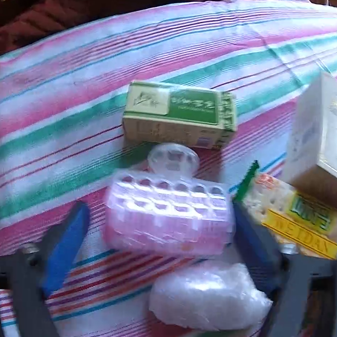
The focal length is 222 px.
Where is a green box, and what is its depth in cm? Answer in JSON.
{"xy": [180, 120], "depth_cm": 13.1}
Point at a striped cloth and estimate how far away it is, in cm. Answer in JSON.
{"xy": [54, 114], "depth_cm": 16.2}
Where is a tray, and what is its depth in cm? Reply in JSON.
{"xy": [168, 215], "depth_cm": 10.1}
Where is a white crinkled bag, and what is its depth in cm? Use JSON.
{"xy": [208, 296], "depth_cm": 8.3}
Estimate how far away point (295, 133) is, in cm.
15.7
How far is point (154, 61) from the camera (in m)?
0.190
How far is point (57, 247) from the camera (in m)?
0.074
